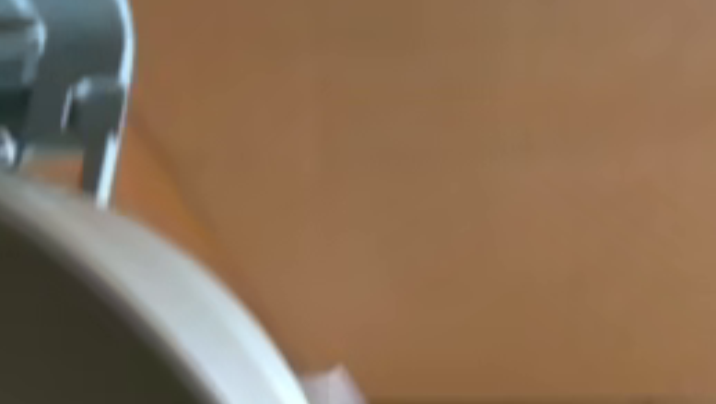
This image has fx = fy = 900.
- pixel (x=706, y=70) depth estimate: 590 millimeters.
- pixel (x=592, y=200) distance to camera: 750 millimeters.
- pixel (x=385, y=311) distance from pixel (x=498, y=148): 359 millimeters.
